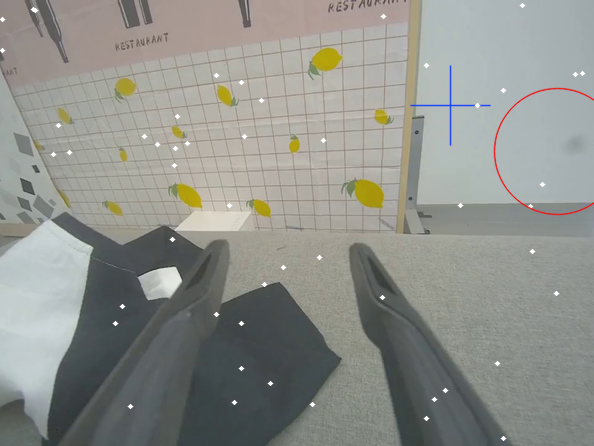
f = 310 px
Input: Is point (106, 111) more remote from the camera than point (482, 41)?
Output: yes
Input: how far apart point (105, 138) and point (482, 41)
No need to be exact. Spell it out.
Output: forty-three inches
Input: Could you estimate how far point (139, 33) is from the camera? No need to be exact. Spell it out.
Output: twenty-nine inches
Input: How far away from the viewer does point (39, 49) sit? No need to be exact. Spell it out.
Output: thirty-two inches
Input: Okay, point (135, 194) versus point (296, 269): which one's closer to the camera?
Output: point (296, 269)
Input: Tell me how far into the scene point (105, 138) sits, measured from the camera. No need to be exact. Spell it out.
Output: thirty-six inches
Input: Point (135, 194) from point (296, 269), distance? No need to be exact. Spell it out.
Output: thirty-five inches
